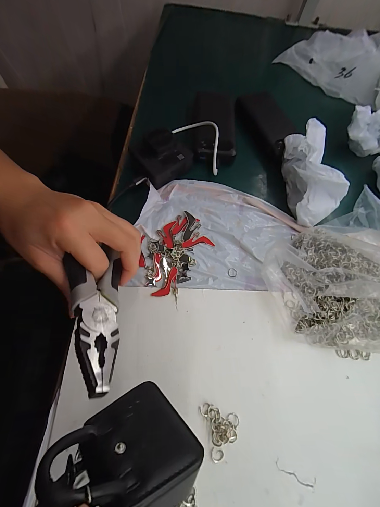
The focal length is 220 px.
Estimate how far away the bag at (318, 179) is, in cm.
32.4
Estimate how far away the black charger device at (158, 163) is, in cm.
33.8
